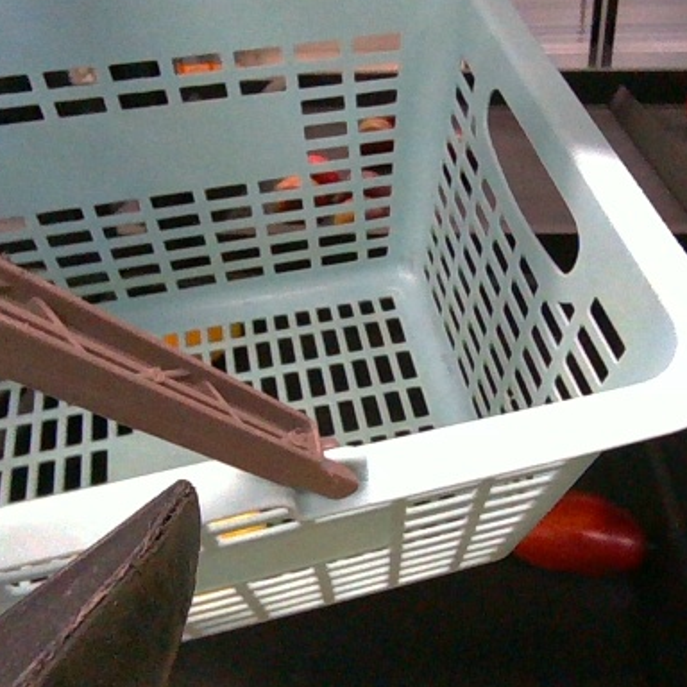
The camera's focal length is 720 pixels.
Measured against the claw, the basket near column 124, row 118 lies left.
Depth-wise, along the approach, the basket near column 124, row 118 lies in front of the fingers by 29.8 cm.
